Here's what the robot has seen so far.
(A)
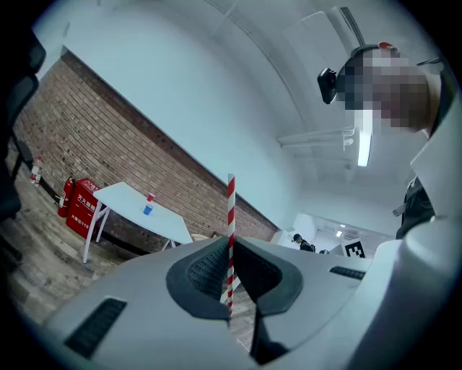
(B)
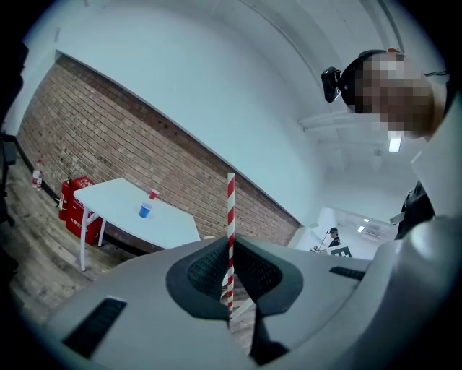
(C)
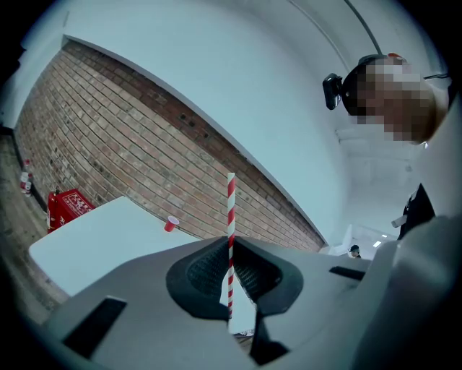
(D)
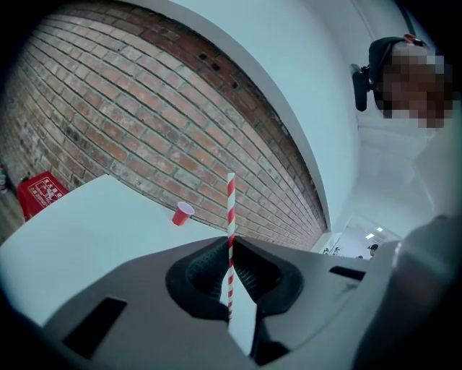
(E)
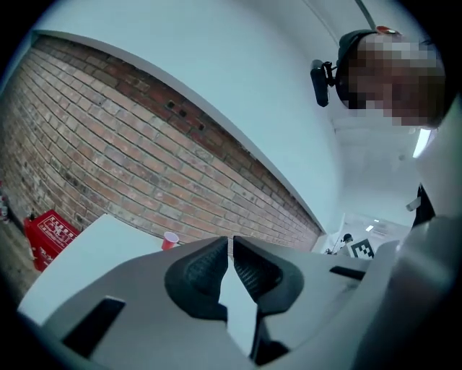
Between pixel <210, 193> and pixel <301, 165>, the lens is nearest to pixel <210, 193>.
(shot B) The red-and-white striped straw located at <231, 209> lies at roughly 0.3 ft from the camera.
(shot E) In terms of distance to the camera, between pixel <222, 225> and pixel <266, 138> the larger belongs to pixel <222, 225>.
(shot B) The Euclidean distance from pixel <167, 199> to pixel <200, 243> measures 3.8 ft.
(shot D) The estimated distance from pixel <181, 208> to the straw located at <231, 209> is 1.2 ft.
